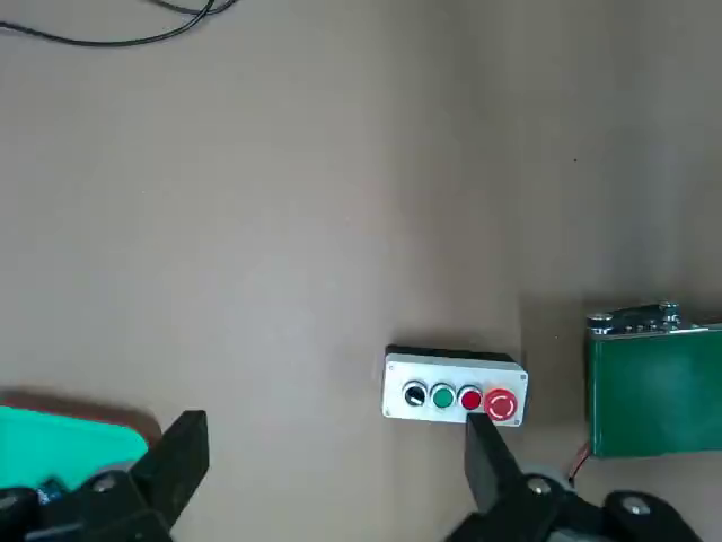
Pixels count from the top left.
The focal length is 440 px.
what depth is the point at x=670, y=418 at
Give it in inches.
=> 20.8 inches
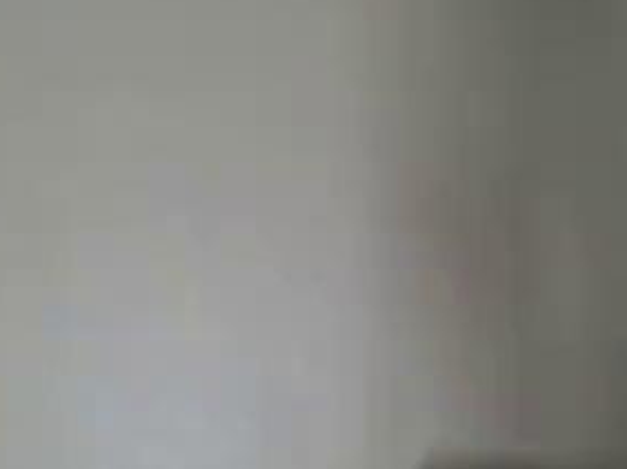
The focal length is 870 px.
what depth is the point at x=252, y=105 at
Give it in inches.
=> 22.4 inches
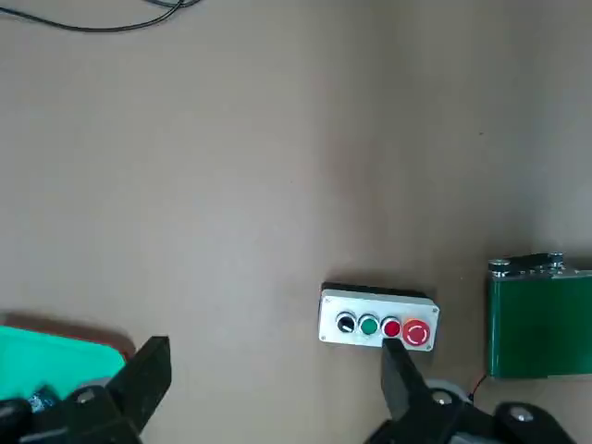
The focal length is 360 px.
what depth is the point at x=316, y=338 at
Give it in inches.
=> 23.6 inches
